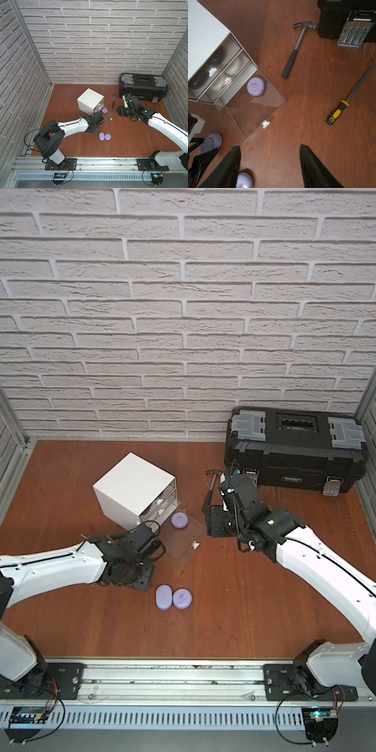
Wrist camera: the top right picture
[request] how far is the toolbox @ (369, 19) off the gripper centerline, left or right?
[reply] right: 0.178 m
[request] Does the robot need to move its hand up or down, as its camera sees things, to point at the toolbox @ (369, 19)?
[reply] up
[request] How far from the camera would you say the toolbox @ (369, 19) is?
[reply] 0.192 m
